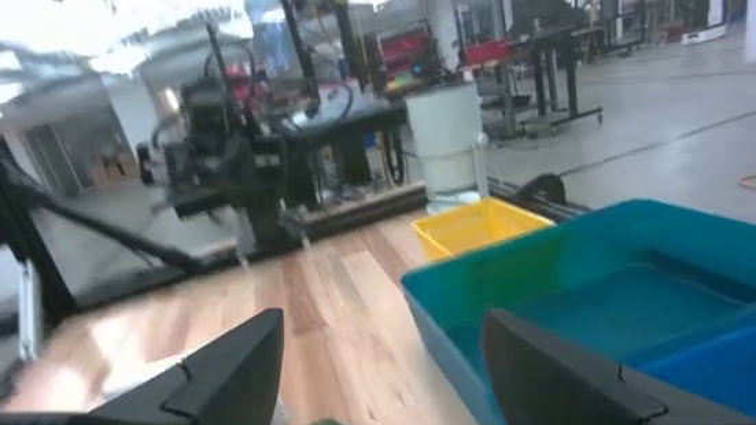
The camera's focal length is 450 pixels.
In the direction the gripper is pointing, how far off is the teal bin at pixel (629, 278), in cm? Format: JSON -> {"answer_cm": 29.0}
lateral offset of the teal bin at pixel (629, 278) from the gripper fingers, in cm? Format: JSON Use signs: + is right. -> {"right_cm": 26.4}
